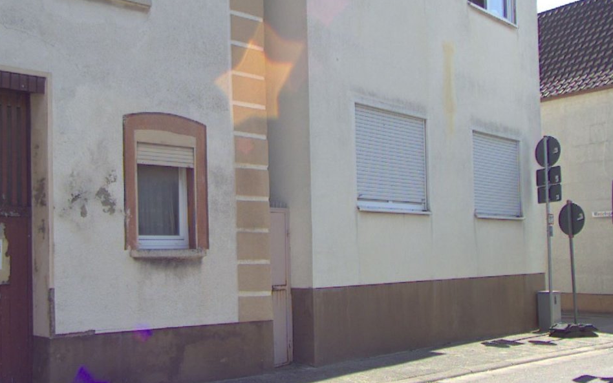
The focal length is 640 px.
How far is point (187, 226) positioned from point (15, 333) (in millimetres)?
2315

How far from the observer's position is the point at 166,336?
23.0 ft

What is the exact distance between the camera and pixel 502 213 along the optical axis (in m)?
13.2

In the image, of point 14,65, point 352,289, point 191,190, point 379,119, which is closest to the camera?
point 14,65

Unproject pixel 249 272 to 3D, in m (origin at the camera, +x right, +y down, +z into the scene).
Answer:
(-0.72, 0.99, 7.97)

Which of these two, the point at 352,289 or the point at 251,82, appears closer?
the point at 251,82

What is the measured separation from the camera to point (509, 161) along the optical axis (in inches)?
538

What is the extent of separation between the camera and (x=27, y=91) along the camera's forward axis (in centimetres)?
635

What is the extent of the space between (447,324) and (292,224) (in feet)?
13.5

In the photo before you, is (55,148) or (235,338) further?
(235,338)

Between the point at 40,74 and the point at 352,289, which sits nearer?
the point at 40,74

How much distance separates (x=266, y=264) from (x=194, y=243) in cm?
136

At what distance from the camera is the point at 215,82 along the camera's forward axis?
7.86 meters

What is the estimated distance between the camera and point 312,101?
8936 mm

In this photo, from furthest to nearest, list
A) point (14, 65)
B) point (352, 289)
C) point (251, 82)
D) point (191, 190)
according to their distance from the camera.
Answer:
1. point (352, 289)
2. point (251, 82)
3. point (191, 190)
4. point (14, 65)

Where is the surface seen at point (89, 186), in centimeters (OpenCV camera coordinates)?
(-228, -6, 648)

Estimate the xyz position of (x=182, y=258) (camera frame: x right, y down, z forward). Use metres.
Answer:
(-1.44, 0.75, 7.25)

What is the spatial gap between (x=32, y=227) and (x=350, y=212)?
4.71m

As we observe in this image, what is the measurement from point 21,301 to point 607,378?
675cm

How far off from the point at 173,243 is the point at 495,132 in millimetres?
8062

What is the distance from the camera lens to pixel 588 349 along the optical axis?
1058 centimetres

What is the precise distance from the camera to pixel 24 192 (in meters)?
6.29

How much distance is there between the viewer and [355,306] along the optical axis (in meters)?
9.42
